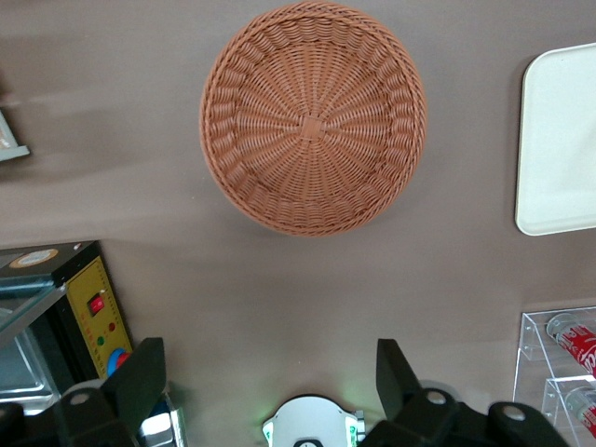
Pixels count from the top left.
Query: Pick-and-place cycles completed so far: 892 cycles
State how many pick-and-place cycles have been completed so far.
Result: So far, 892 cycles have been completed.
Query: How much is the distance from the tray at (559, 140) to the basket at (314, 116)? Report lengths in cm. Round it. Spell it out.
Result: thirty-six centimetres
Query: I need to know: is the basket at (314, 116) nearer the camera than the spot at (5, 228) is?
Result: yes
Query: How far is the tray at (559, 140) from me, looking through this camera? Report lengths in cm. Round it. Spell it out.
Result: fifty-two centimetres
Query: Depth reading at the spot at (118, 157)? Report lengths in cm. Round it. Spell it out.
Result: fifty-four centimetres
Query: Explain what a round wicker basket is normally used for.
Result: It is normally used for holding or serving things such as bread or fruit.
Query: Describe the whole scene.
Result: A round woven basket sits on a plain grey-brown surface, with a white rectangular tray to its right. A black and yellow machine with a red switch is at the lower left, and bottles with red labels sit in a clear holder at the lower right. Black gripper parts and a white rounded device show along the bottom edge.
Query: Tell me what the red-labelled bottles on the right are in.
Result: The red-labelled bottles are in a clear plastic holder.
